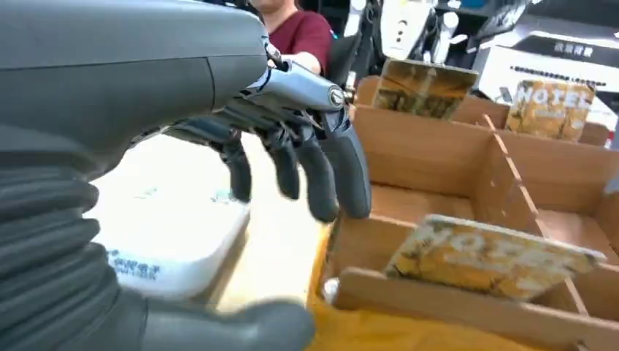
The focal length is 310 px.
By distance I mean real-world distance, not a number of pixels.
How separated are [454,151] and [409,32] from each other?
1.681 meters

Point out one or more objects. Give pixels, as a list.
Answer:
- card (490, 256)

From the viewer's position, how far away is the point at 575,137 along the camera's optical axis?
0.698 feet

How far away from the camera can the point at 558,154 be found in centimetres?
20.8

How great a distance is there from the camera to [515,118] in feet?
0.724

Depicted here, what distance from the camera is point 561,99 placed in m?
0.211

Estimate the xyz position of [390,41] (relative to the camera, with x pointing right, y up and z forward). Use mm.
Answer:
(409, 739, 1694)

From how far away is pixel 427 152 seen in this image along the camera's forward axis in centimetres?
22.1

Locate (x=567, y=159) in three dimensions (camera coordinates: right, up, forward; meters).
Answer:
(0.170, 0.012, 0.208)

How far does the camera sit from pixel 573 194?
0.714 feet

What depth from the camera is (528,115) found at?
217mm

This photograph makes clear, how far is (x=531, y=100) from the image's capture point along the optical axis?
8.43 inches
